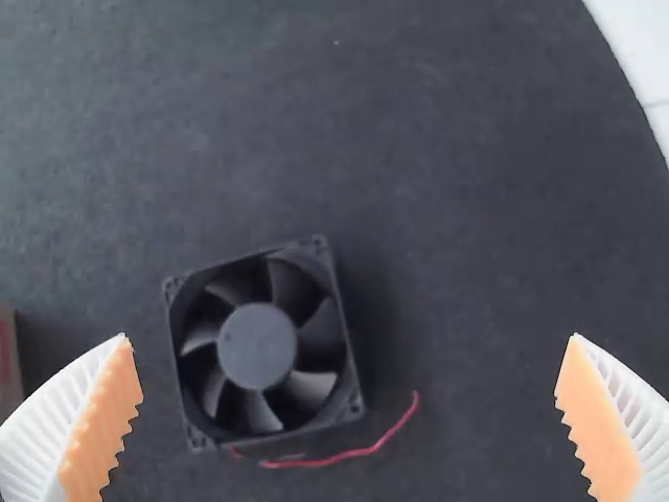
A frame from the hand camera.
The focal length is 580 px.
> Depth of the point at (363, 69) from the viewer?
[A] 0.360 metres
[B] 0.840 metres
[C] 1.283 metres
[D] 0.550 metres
[A]
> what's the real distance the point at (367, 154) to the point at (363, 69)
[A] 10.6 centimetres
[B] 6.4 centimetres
[B]
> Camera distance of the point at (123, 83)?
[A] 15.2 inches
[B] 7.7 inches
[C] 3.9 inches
[A]
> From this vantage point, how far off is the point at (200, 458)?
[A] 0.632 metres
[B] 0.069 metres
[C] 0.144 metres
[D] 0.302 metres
[D]
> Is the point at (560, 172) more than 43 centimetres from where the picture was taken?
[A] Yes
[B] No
[B]
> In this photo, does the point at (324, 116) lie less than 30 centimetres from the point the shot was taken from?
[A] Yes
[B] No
[B]
